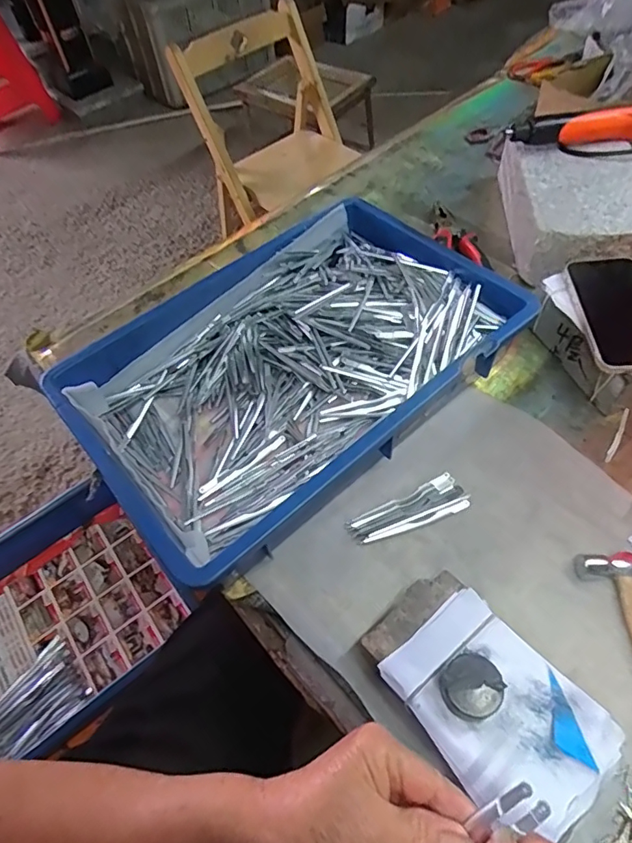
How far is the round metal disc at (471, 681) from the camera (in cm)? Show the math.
Opposite edges: (453, 657), (490, 717)
Real span: about 4.8 cm
Apparent span = sqrt((490 - 453)^2 + (717 - 657)^2) = 70 px
Focal length: about 510 px
Depth = focal length * real span / apparent span = 510 * 4.8 / 70 = 35.0 cm
